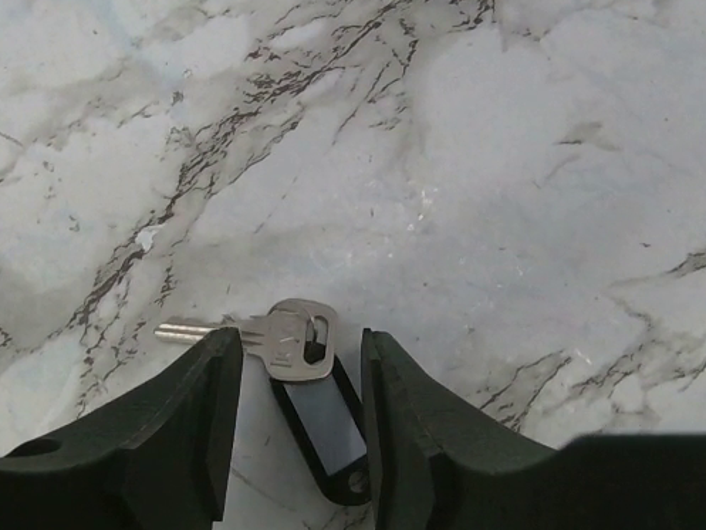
**What's the z-distance of the spot at (468, 135) from the camera? Reply in plain English.**
Estimated at 17.3 centimeters.

**Which one is more in the foreground, the spot at (175, 426) or the spot at (384, 94)? Reply in plain English.**
Going with the spot at (175, 426).

**what depth is the spot at (587, 414) at
Reply in plain English.**
I'd say 16.5 centimeters.

**What's the depth of the spot at (499, 236) in this frame? Reply in plain English.**
I'd say 17.0 centimeters.

